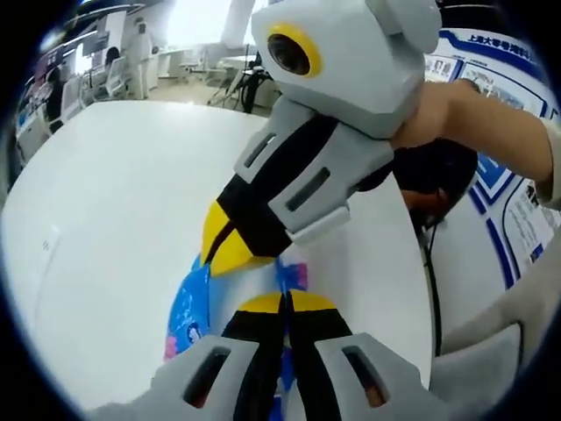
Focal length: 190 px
Guess how far the spot at <346, 185> is from the lens. Measure in mm. Number only. -> 77
Of the two, the spot at <306, 200> and the spot at <181, 252>, which one is farther back? -> spot at <181, 252>
What's the depth to the spot at <194, 67>, in mm? Number only. -> 2746
So how far is the spot at <181, 252> from the spot at <346, 185>, in mm? Number only. -> 175
Find the depth of the spot at <275, 214>. Measure in mm. Number only. -> 90
